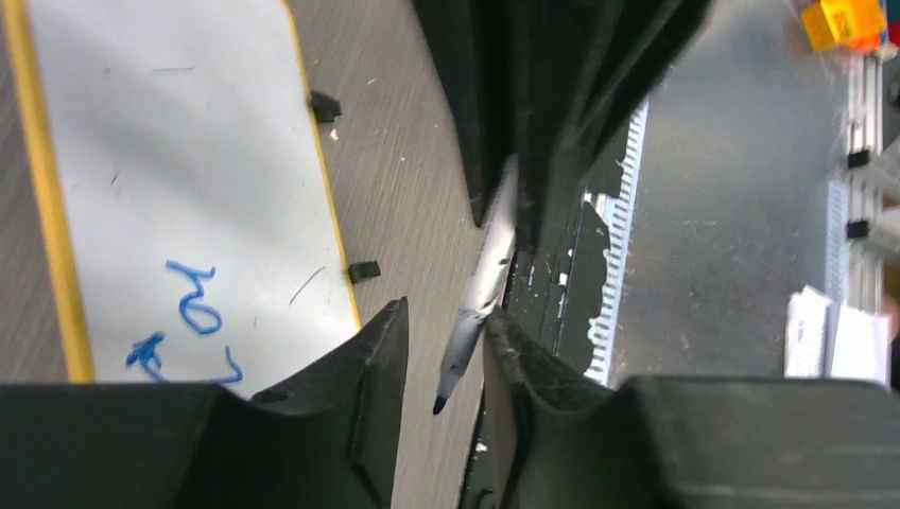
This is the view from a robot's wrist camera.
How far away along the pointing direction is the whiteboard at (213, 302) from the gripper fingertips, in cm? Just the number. 4.4
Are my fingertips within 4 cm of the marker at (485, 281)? Yes
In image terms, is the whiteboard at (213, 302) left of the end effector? Yes
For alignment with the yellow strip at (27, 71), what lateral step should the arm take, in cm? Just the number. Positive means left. 15.0
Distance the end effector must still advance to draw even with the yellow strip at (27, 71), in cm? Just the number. 7.5
